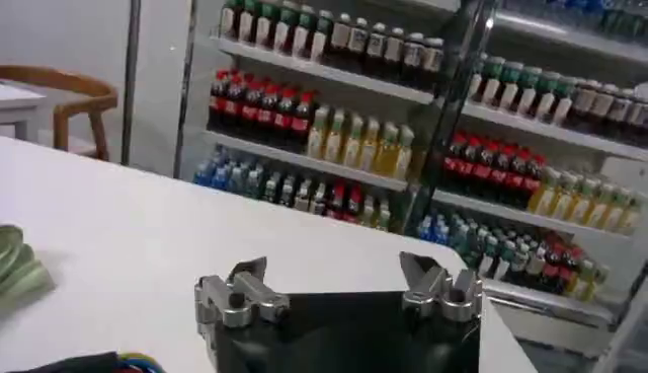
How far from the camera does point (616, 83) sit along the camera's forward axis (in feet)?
4.898

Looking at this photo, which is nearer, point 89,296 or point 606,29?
point 89,296

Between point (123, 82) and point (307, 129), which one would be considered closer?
point (307, 129)

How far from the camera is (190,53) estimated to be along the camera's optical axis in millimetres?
1197

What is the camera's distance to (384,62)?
1297 millimetres

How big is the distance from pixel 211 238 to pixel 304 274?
0.151m

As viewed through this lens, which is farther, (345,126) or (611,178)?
(611,178)

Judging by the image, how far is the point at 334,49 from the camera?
1296 mm

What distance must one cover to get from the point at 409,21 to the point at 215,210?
4.290ft

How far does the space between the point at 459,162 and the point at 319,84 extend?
749 mm

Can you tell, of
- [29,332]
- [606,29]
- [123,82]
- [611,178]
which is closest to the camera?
[29,332]

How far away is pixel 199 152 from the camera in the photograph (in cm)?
201.7

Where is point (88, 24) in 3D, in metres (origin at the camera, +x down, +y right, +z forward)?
(-0.921, -1.314, 1.821)

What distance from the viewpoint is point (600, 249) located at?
5.964ft

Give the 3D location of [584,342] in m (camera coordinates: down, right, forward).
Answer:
(0.648, 1.119, 1.444)

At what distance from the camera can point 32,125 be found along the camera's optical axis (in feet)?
3.332

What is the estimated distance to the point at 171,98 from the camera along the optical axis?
1.908 m

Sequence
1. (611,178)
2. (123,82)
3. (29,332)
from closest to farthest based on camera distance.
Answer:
(29,332)
(611,178)
(123,82)

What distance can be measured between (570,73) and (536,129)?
1.352 ft

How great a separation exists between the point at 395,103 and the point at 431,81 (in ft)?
1.099

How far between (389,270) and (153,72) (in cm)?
189.0

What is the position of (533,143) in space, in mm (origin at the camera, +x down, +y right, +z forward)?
(-242, 1007, 1632)

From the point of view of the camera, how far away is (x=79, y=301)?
0.331m
